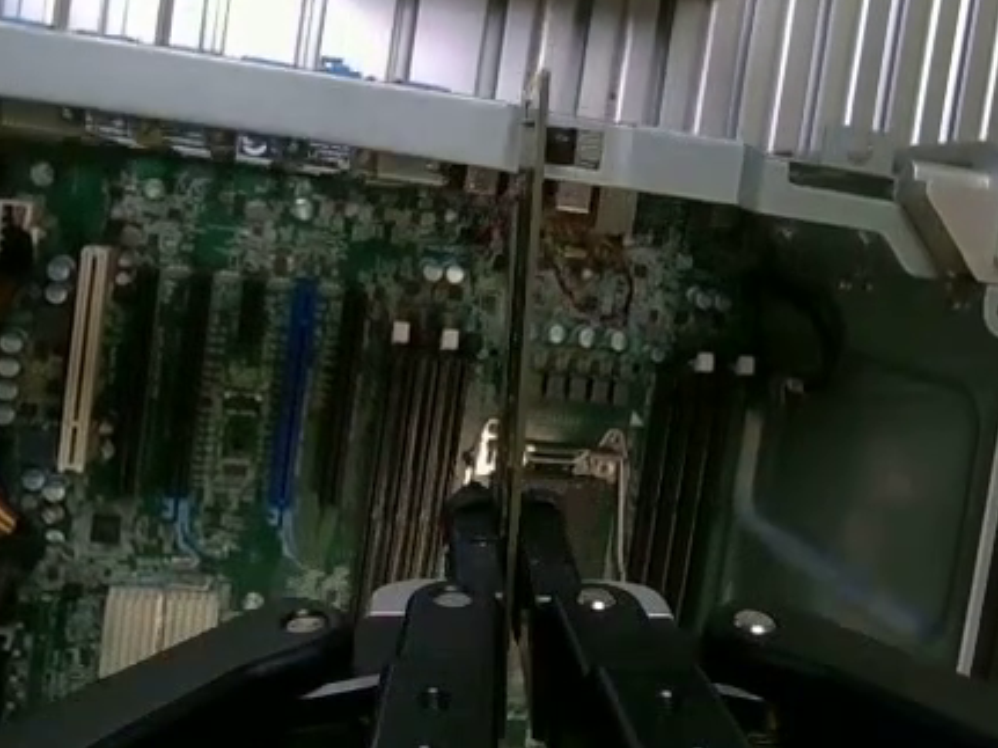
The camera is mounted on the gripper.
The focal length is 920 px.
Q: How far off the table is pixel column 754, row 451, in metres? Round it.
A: 0.02
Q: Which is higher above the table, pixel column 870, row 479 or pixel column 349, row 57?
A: pixel column 870, row 479
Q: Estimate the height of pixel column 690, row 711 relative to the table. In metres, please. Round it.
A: 0.31
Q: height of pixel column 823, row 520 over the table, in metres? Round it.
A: 0.08
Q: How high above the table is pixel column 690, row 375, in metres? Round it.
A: 0.02
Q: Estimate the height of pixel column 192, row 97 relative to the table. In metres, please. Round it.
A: 0.16
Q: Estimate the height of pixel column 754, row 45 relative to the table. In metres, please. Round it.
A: 0.00
